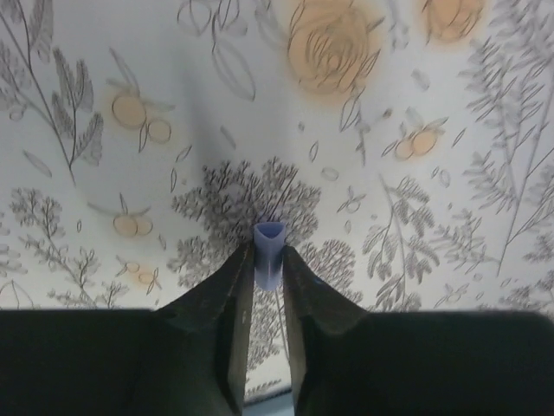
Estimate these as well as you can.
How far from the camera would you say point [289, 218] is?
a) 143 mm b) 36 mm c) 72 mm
a)
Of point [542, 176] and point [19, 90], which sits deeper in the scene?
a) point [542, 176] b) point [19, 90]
a)
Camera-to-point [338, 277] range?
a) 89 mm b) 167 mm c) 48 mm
b)
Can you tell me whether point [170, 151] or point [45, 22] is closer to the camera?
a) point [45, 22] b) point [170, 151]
a)
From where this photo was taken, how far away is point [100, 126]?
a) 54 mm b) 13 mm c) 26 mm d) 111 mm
d)
